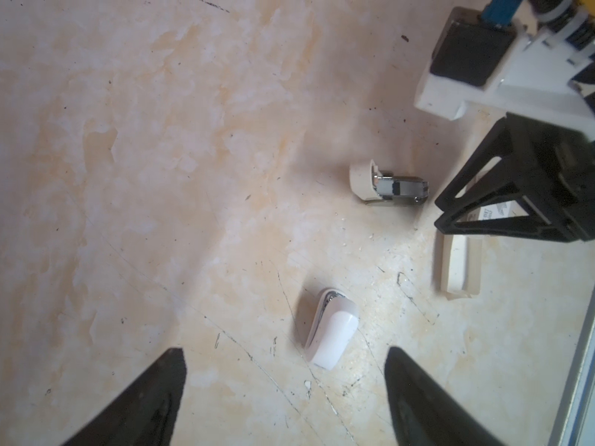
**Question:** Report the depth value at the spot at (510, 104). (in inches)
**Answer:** ~5.7 inches

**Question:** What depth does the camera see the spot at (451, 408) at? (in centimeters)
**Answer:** ~6.8 centimeters

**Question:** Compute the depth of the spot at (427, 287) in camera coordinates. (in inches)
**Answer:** ~10.1 inches

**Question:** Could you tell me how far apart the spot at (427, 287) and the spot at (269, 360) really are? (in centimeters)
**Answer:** ~16.6 centimeters

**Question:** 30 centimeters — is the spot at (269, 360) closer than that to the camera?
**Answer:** yep

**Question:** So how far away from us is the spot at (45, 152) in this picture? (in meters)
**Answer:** ~0.211 meters

